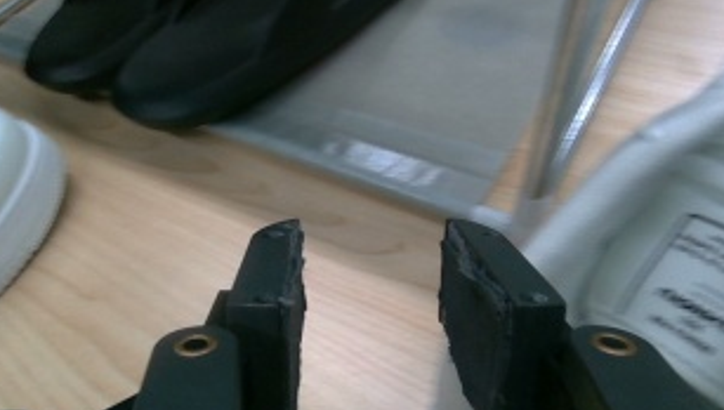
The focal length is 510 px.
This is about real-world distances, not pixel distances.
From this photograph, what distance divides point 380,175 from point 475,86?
81 millimetres

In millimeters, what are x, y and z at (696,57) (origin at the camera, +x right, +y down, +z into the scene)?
(178, -78, 288)

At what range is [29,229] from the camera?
0.837 feet

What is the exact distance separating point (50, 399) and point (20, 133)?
13.9 cm

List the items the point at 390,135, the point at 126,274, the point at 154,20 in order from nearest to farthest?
the point at 126,274
the point at 390,135
the point at 154,20

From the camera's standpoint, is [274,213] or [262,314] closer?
[262,314]

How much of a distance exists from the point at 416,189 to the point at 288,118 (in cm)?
9.1

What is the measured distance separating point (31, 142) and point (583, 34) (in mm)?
265

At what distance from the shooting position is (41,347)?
0.749 feet

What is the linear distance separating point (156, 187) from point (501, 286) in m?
0.25

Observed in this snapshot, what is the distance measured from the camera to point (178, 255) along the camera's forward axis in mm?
252

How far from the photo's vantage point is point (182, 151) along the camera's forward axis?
11.78 inches

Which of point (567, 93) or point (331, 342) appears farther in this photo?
point (331, 342)

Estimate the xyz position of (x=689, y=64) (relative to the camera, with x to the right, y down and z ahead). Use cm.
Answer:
(17.3, -7.4, 28.6)

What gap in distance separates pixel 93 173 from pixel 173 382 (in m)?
0.28

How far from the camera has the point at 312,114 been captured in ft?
0.97

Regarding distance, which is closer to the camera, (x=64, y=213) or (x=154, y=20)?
(x=64, y=213)

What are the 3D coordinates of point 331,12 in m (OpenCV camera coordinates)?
(-0.019, -0.114, 0.310)

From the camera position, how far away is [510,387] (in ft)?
0.25

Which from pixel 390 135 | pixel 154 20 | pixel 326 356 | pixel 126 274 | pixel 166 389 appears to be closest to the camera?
pixel 166 389

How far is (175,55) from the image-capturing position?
0.976 ft

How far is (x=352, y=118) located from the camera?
290 millimetres

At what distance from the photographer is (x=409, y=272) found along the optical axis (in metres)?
0.23
